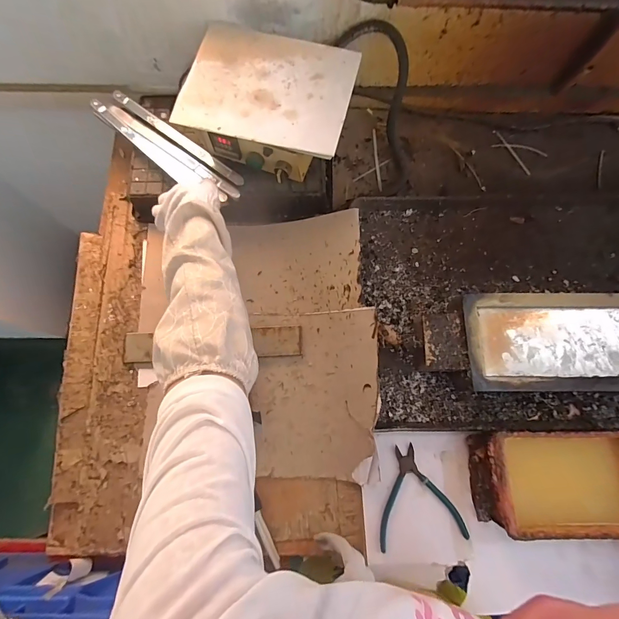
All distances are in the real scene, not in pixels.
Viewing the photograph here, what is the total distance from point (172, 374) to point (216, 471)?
10.6 centimetres

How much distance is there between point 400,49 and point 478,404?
581 mm

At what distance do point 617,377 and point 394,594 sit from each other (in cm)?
44.9

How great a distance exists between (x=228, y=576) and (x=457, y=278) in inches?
21.88

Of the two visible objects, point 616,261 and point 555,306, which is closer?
point 555,306

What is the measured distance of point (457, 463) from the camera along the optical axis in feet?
1.74

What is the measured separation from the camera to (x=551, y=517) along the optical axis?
0.51m

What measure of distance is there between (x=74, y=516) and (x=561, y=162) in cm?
106.2

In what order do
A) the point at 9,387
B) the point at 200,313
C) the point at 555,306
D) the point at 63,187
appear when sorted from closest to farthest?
the point at 200,313 → the point at 555,306 → the point at 63,187 → the point at 9,387

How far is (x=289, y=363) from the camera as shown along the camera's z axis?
58.4 cm

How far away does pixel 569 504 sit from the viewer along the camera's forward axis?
505 millimetres

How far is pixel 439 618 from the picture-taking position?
249 mm

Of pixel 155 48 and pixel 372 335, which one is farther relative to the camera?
pixel 155 48

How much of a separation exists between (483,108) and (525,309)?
46.1 centimetres

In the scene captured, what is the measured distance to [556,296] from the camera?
50.6cm

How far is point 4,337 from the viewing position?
1208mm

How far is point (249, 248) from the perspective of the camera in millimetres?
627

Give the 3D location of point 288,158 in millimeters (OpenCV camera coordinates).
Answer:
(-34, -242, 549)

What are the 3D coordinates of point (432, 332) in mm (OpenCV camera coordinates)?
(180, 34, 503)

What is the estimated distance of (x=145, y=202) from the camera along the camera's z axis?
1.995ft

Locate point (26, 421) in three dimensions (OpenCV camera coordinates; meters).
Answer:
(-1.066, 0.422, 1.292)

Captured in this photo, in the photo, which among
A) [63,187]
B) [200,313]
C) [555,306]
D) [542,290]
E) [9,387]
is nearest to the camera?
[200,313]

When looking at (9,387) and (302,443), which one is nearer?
(302,443)
